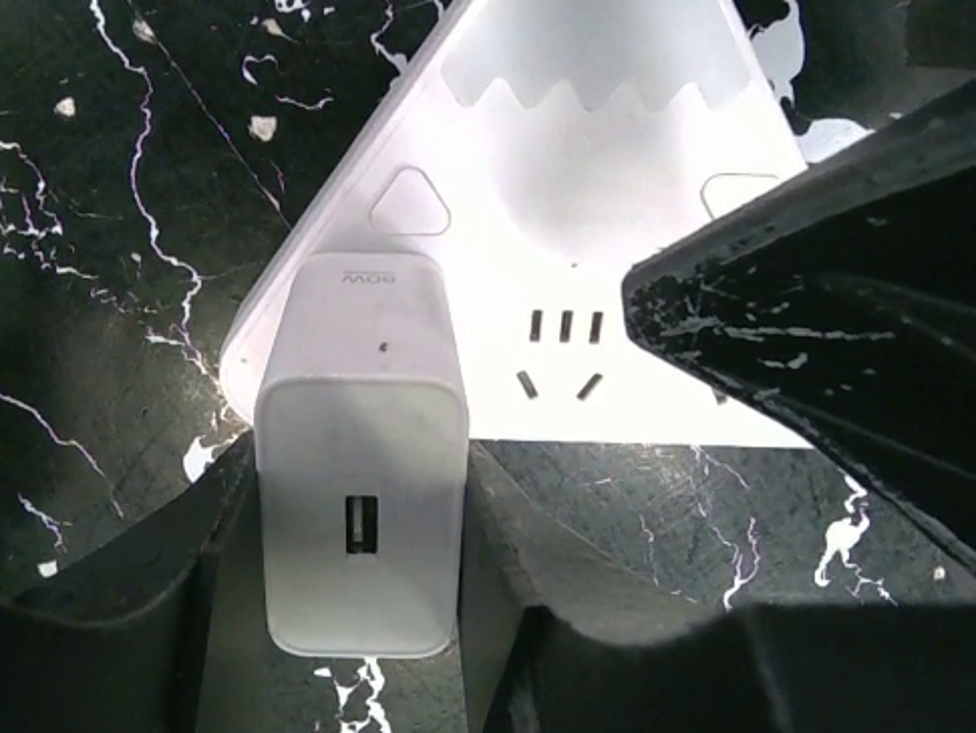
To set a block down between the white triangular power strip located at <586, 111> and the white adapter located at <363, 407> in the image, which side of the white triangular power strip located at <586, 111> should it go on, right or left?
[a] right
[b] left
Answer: [b]
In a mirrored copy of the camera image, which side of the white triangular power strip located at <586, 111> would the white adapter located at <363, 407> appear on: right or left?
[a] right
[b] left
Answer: [a]
